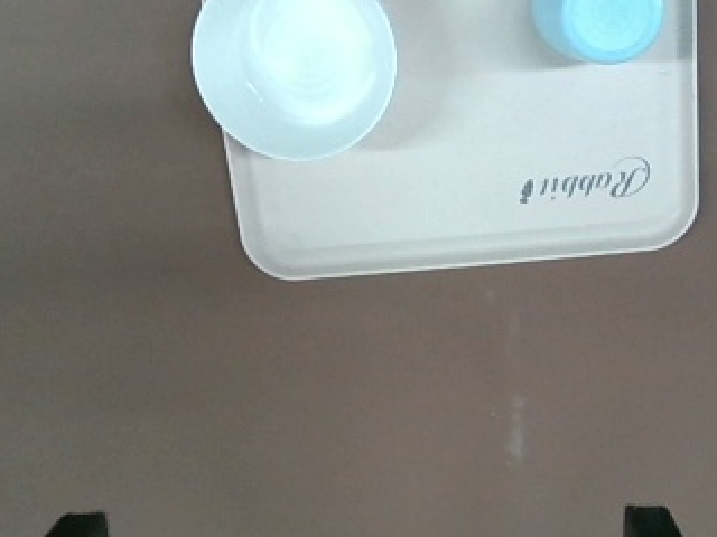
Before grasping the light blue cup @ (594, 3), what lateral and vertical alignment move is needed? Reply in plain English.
Adjust 0.098 m to the right and 0.138 m up.
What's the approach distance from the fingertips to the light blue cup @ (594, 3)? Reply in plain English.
About 0.304 m.
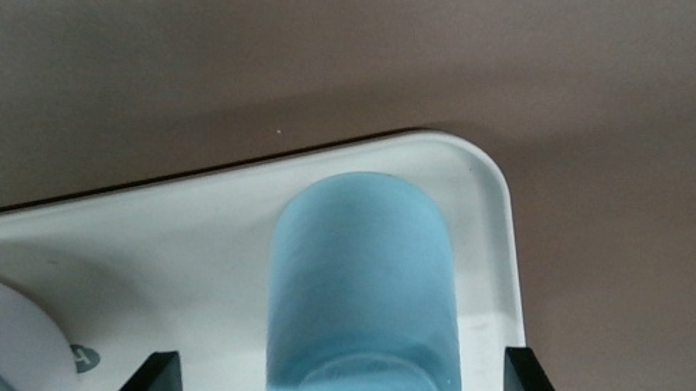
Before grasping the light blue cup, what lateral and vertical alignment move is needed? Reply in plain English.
Adjust 0.007 m to the right and 0.016 m up.
